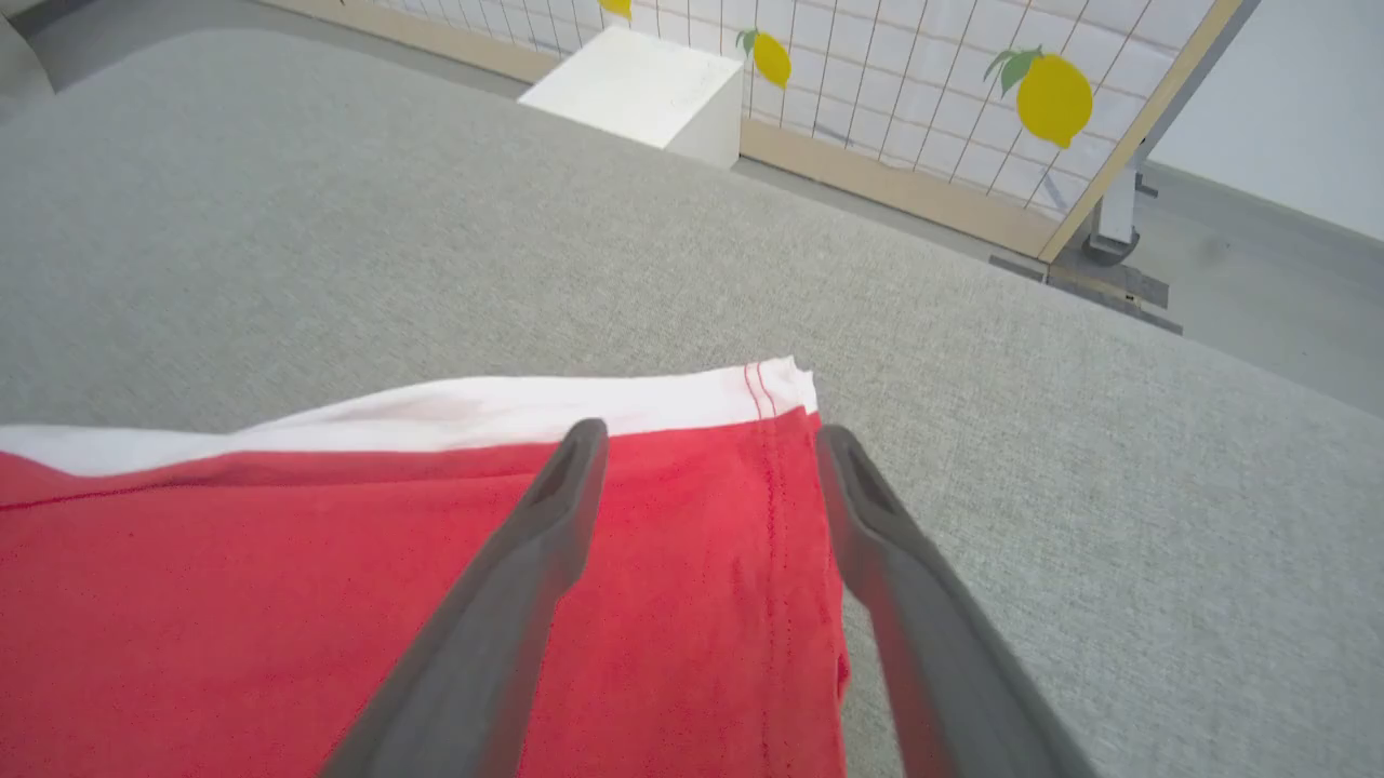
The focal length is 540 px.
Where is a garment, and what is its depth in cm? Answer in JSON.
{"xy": [271, 605], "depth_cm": 14.5}
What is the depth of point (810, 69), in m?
0.663
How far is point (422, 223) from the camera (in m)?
0.242
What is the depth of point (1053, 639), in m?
0.151
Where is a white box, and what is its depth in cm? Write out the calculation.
Position in the image: (639, 85)
Endpoints: (564, 61), (740, 118)
Size in the image = sqrt((740 - 564)^2 + (118 - 61)^2) = 185 px
Physical size: about 25.0 cm
Depth = focal length * physical size / size in the image = 540 * 25.0 / 185 = 73.0 cm
